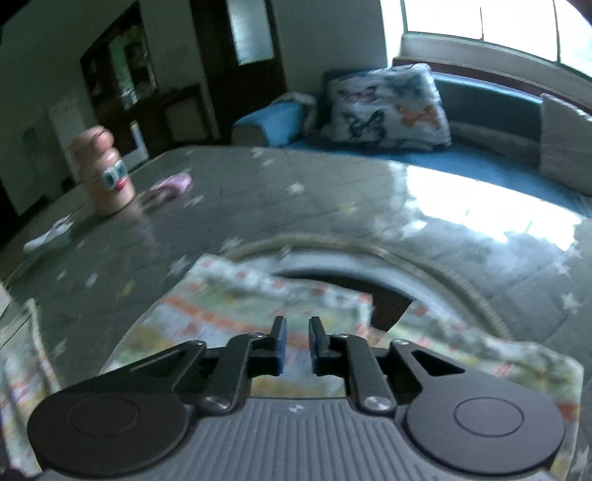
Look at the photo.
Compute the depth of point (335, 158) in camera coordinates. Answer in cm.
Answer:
41.4 centimeters
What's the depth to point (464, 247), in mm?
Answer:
230 millimeters
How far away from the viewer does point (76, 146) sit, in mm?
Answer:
322 millimeters
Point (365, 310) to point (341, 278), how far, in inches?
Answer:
1.6 inches
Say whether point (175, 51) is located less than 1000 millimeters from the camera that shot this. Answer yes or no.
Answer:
no
